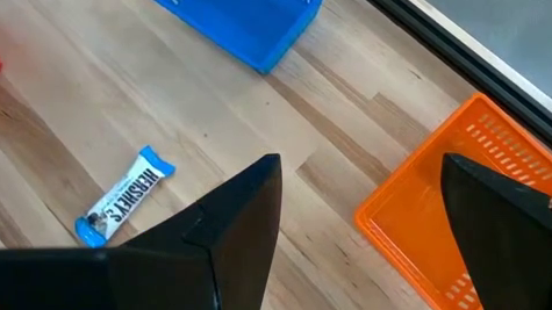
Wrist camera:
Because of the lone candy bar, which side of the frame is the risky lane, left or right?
left
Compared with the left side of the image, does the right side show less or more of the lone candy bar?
less
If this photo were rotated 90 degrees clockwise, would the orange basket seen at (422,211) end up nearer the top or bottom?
bottom
